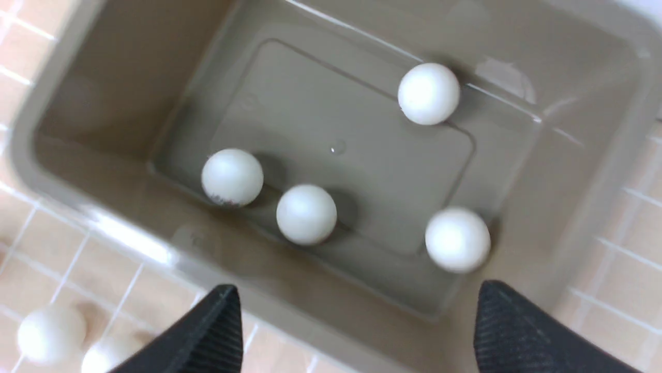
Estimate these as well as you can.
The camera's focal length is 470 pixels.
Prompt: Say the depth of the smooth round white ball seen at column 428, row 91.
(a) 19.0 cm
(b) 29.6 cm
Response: b

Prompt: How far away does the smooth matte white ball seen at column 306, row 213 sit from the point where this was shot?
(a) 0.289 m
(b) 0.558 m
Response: a

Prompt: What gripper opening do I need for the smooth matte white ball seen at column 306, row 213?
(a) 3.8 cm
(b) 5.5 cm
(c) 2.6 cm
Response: a

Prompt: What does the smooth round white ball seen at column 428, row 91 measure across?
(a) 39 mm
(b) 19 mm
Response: a

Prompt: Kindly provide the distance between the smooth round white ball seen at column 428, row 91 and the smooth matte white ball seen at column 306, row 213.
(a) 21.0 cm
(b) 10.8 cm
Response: b

